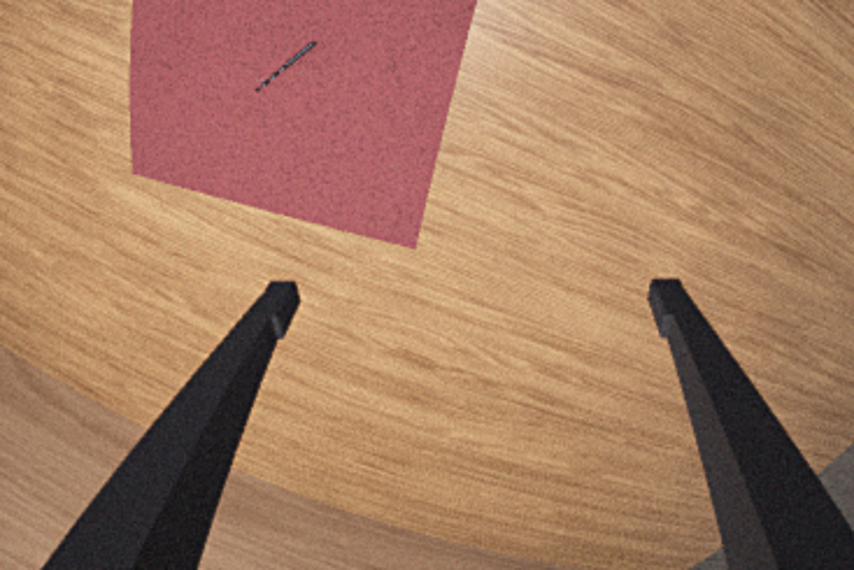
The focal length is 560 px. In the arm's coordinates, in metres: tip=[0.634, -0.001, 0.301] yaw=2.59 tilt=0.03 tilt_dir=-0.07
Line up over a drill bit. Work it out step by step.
Drill bit: pixel (289, 63)
Spot straight below the gripper: (496, 69)
Gap right in the image ≈ -0.151 m
Gap up in the image ≈ 0.011 m
Image right, in the arm's axes = (cos(yaw), sin(yaw)) = (cos(2.59), sin(2.59)) = (-0.852, 0.524)
Image up, in the arm's axes = (-sin(yaw), cos(yaw)) = (-0.524, -0.852)
Move = gap right × image right + gap up × image up = -0.151 × (-0.852, 0.524) + 0.011 × (-0.524, -0.852) = (0.123, -0.088) m
Target = tip + move = (0.634, -0.001) + (0.123, -0.088) = (0.757, -0.089) m
Distance to move = √(0.123² + (-0.088)²) = 0.151 m
Lined up before the move (within 0.02 m)? 0.151 ≥ 0.02, so no
